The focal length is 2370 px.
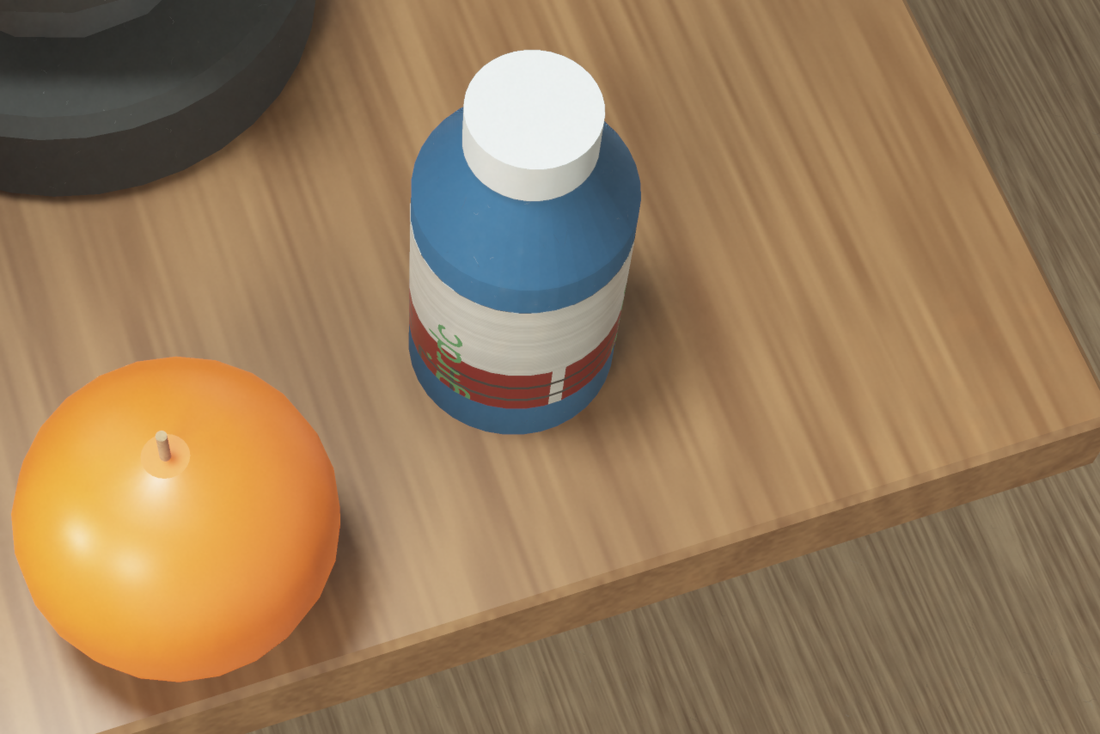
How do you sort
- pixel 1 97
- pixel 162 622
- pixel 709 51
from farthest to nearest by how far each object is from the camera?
pixel 709 51 → pixel 1 97 → pixel 162 622

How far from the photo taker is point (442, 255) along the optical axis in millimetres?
523

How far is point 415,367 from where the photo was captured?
0.590 metres

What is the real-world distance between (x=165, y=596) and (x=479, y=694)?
93.0 centimetres

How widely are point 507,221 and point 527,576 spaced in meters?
0.101

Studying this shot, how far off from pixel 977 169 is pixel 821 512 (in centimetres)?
11.0

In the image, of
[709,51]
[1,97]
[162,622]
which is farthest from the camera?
[709,51]

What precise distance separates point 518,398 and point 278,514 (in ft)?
0.266

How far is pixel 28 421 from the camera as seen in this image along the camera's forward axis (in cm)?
58.1

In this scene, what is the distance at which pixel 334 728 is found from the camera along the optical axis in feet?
4.608

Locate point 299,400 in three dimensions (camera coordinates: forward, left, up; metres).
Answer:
(0.588, 0.062, -0.008)

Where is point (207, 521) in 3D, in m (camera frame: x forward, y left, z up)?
(0.502, 0.073, -0.033)

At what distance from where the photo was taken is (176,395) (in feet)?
1.687

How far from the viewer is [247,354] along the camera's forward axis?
1.944 feet

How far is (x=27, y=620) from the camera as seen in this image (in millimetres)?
558

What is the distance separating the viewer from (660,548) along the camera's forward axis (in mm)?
576

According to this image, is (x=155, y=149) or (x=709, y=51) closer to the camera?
(x=155, y=149)

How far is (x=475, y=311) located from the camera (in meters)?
0.534

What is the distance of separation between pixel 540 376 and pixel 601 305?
0.027m

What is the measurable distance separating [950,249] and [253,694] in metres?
0.214

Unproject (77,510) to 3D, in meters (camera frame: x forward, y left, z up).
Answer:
(0.504, 0.100, -0.031)

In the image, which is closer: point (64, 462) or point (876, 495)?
point (64, 462)
